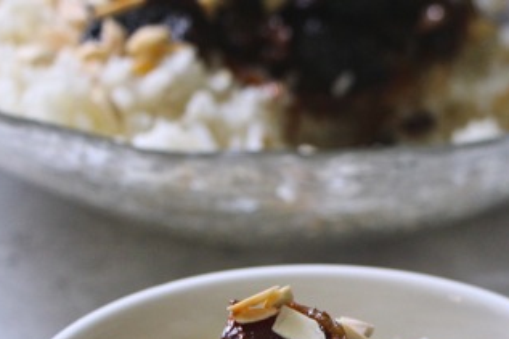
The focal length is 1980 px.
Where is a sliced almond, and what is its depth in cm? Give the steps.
Position in the image: (260, 304)
Edges: (232, 317), (291, 291)
Span in the image = sqrt((291 - 232)^2 + (317 - 291)^2) = 64 px
Actual span: about 1.2 cm
Depth = focal length * actual span / span in the image = 1980 * 1.2 / 64 = 37.1 cm
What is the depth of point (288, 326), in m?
0.377
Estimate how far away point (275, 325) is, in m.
0.378
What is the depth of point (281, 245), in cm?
56.8
